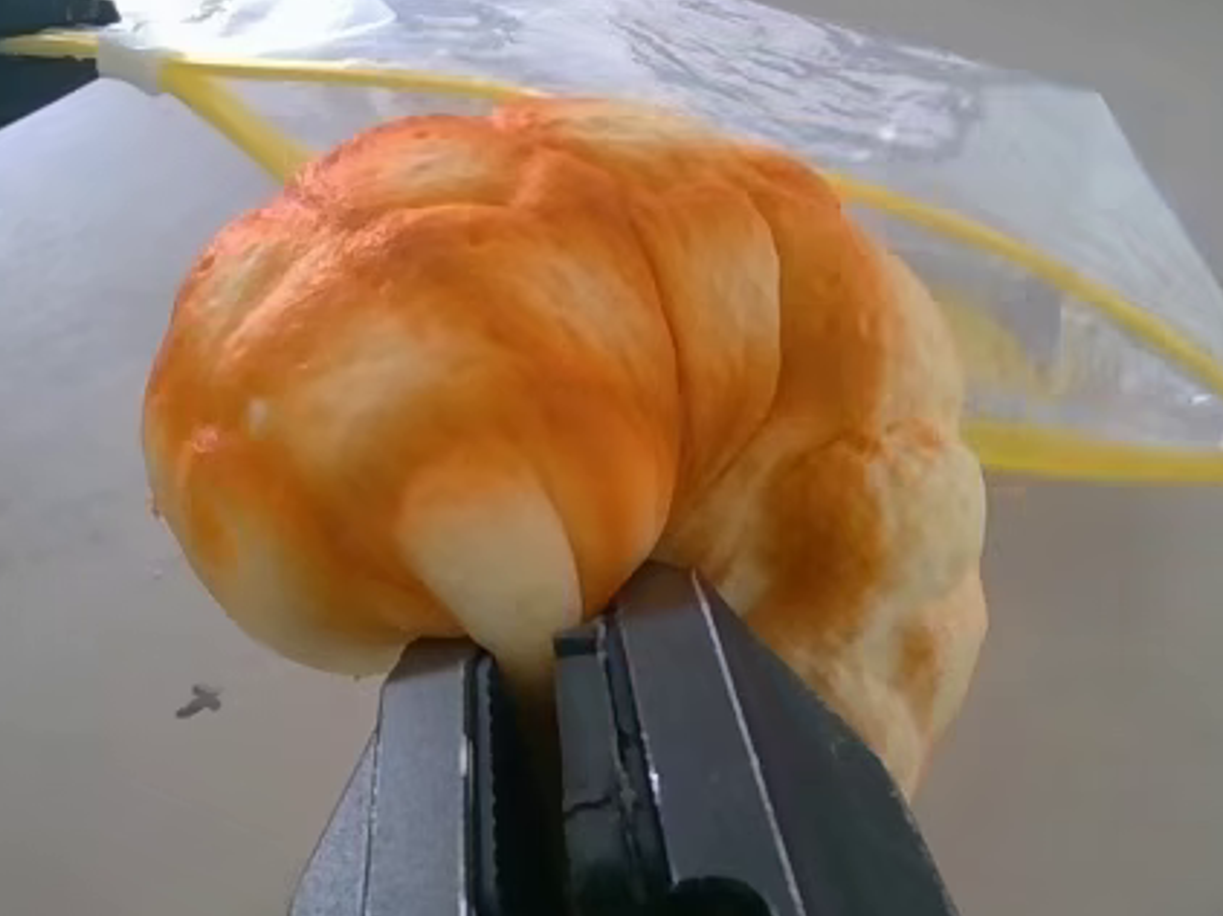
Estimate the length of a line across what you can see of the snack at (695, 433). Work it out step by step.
True size ≈ 7.6 cm
Opposite edges: (168, 323), (982, 494)
Size in the image = √((982 - 168)² + (494 - 323)²) = 832 px
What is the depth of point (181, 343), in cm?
9.3
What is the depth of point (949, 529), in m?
0.10
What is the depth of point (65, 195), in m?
0.36
